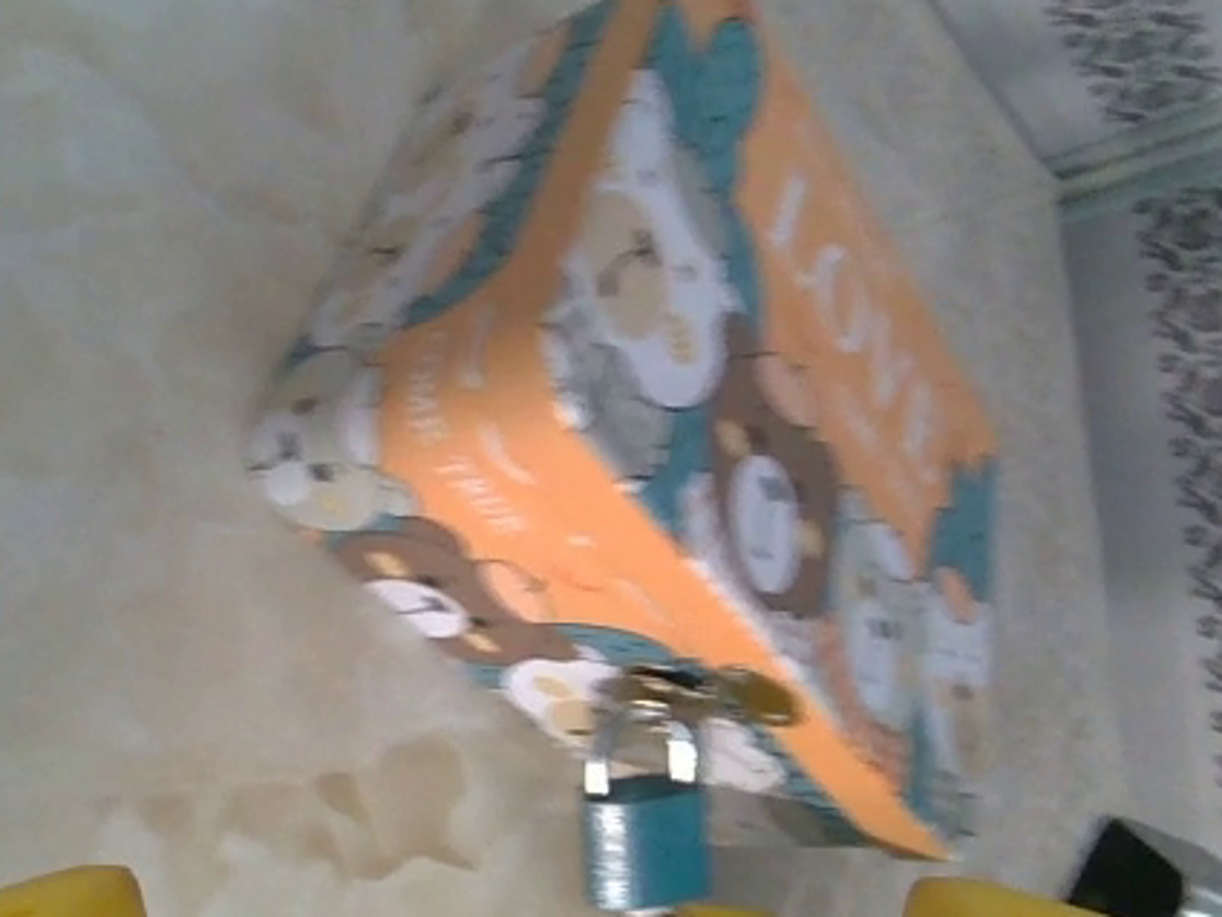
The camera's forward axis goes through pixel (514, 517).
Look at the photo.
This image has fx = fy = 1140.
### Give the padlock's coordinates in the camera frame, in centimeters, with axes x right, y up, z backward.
(2.6, -6.0, -22.4)

